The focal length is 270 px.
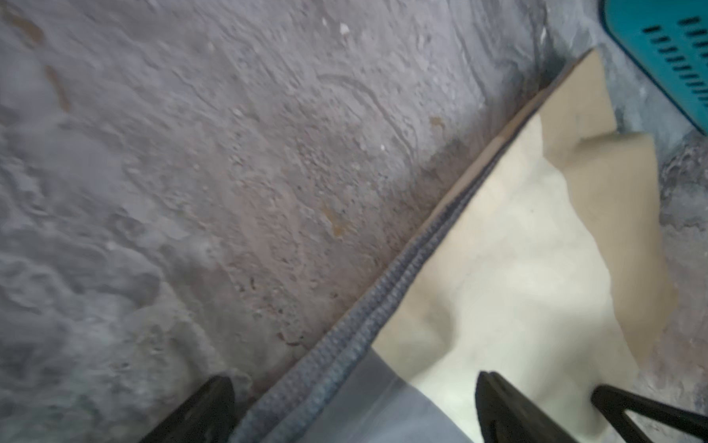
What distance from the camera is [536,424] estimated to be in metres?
0.065

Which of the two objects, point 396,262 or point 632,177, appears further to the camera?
point 632,177

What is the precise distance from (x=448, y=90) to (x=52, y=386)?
6.67 inches

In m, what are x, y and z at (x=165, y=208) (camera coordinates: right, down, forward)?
(-0.059, -0.004, 0.084)

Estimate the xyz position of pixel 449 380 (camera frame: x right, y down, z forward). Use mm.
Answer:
(46, 71, 124)

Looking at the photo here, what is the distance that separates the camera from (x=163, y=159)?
0.082 meters

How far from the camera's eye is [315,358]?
0.330 ft

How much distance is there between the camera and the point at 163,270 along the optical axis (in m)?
0.085

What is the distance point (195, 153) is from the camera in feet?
0.281

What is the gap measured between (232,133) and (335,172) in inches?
1.46

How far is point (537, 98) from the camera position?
134mm

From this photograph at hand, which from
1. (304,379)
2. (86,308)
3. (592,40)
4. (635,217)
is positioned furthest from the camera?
(635,217)

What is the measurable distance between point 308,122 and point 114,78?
0.182ft

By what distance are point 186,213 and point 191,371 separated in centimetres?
5.1

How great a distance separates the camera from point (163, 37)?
0.080 meters

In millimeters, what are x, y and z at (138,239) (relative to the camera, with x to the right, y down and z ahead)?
(-66, 5, 82)

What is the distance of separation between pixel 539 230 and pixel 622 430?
0.133 meters

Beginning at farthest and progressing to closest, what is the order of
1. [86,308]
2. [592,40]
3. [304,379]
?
1. [592,40]
2. [304,379]
3. [86,308]

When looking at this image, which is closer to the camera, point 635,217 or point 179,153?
point 179,153

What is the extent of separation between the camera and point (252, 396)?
0.099 m

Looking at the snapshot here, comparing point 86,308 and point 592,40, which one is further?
point 592,40

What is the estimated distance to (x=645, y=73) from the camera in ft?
0.571

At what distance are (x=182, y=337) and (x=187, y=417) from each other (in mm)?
26
